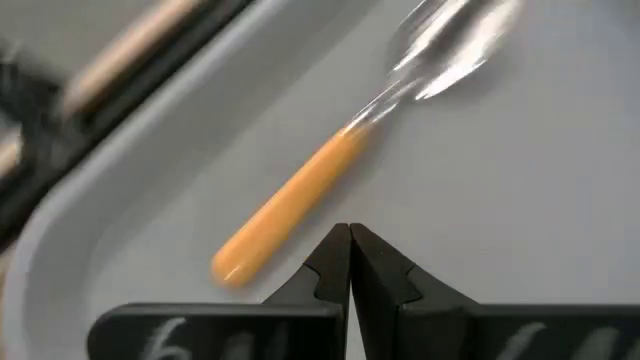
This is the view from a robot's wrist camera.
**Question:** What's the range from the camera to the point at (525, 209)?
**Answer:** ~0.155 meters.

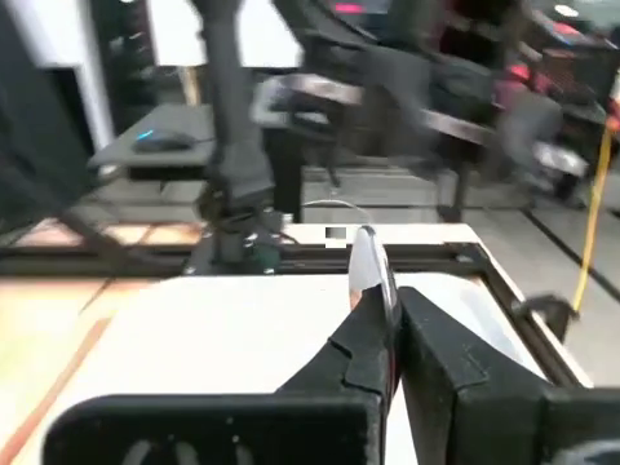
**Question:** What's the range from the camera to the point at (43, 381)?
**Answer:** ~0.442 meters.

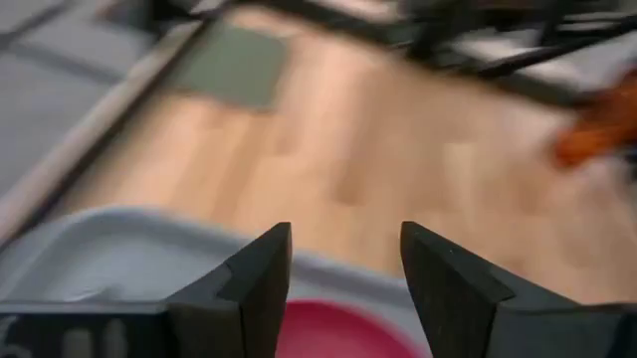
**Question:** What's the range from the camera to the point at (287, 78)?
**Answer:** ~0.473 meters.

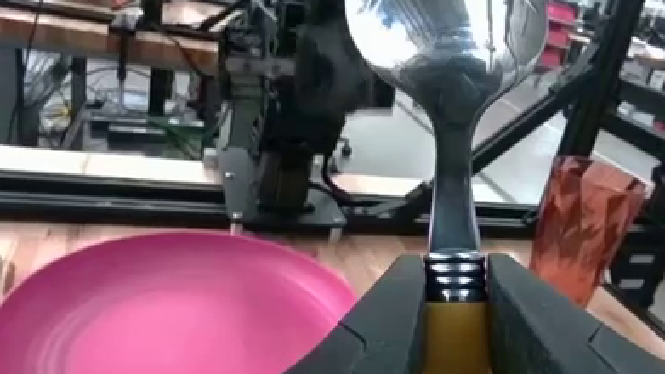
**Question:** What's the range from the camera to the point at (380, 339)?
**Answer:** ~0.069 meters.

